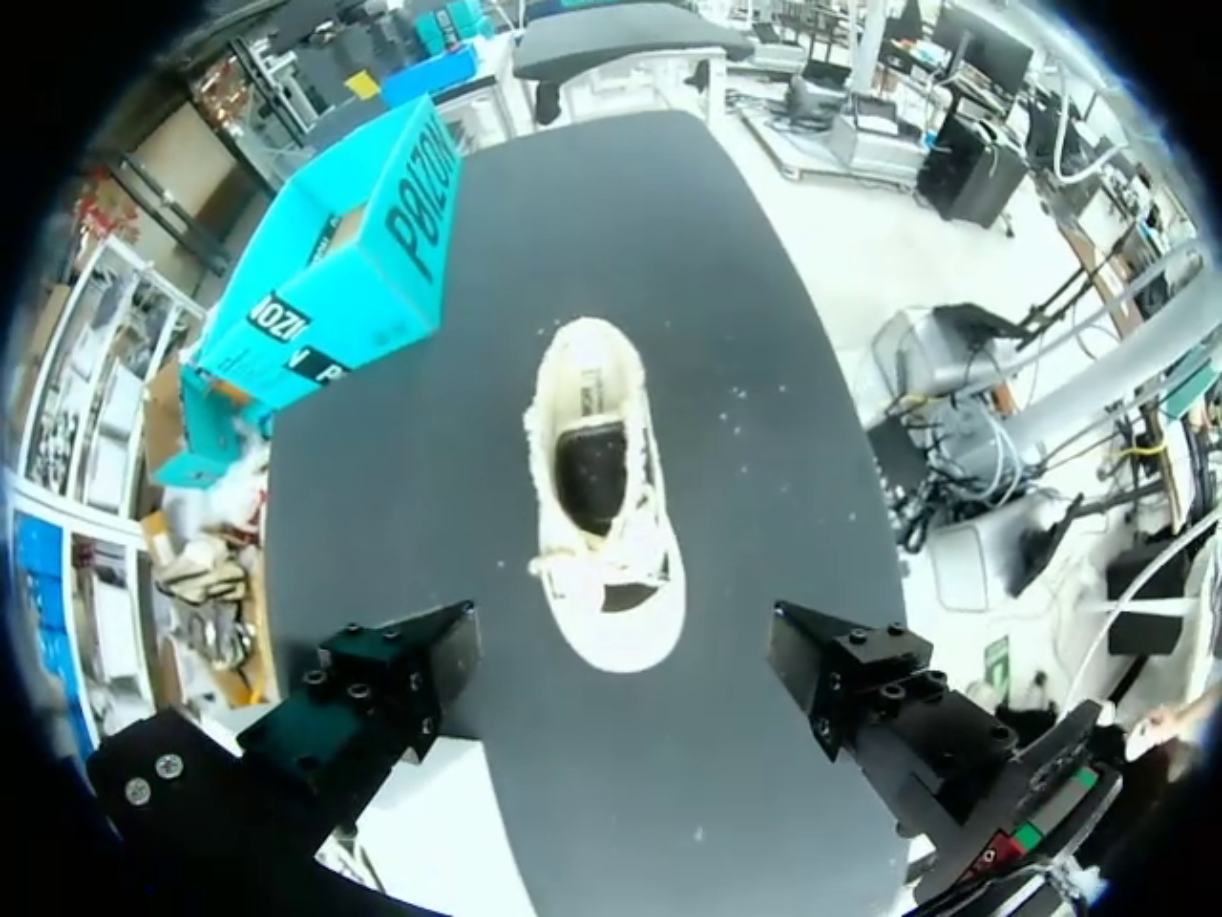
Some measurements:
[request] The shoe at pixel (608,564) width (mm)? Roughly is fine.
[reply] 74 millimetres.
